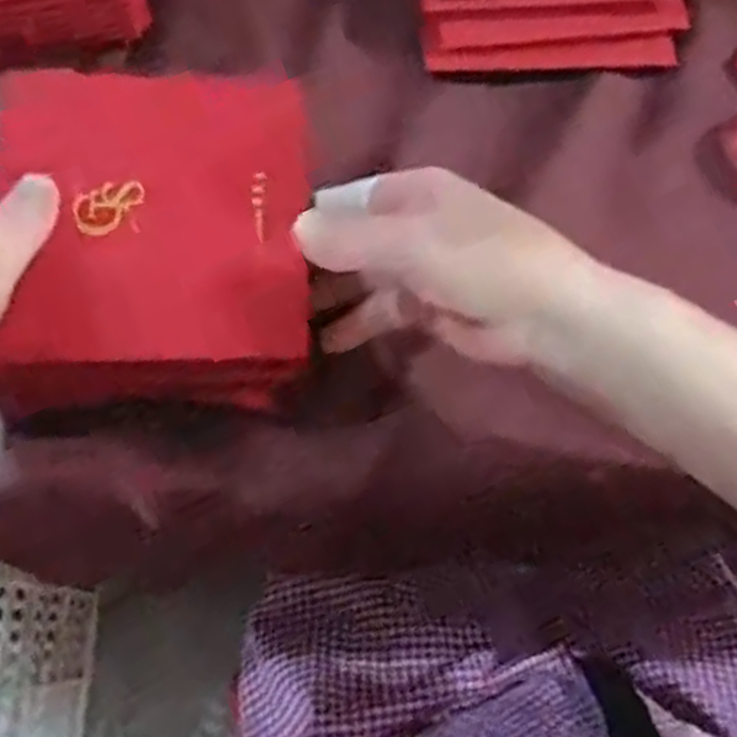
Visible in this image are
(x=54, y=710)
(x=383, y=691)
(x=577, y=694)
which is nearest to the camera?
(x=577, y=694)

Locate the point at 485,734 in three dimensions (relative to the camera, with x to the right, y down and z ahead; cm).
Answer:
(6.2, 19.1, 47.2)

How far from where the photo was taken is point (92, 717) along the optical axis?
1087mm

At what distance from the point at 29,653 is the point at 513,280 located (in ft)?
2.471

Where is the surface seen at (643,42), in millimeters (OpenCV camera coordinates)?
(151, -179, 459)

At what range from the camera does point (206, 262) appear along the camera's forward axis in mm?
379

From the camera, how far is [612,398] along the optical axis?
1.094ft

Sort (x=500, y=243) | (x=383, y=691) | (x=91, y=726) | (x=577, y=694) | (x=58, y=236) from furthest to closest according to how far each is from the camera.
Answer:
(x=91, y=726)
(x=383, y=691)
(x=577, y=694)
(x=58, y=236)
(x=500, y=243)

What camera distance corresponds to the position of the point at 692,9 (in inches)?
18.75

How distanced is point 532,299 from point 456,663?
1.004 feet

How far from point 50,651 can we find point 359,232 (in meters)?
0.787

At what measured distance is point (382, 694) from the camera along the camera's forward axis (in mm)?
542

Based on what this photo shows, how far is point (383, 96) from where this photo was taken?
461 mm

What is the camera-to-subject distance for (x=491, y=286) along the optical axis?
32.1 centimetres

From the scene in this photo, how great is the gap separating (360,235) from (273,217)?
68 mm

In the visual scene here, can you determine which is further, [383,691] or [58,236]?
[383,691]

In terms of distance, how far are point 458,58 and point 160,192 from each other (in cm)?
18.6

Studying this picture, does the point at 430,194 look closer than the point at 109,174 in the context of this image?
Yes

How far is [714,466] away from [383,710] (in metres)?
0.285

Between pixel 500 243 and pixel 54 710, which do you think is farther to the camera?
pixel 54 710

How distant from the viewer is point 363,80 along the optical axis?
461mm

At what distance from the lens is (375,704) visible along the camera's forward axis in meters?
0.539

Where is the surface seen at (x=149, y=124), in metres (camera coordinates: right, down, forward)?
(-0.102, -0.114, 0.392)
